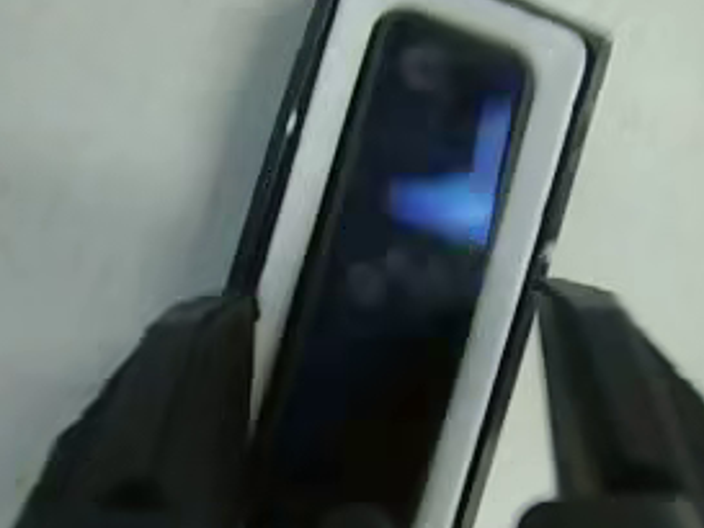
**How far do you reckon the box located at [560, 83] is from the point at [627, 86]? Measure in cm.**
About 3.6 centimeters apart.

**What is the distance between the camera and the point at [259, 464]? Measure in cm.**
About 11.8 centimeters from the camera.

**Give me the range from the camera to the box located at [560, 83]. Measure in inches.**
It's about 5.1 inches away.

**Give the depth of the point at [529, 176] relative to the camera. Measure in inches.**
Roughly 5.1 inches.

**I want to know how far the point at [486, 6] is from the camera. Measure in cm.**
The camera is 12.8 centimeters from the point at [486, 6].

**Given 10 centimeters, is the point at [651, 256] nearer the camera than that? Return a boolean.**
False

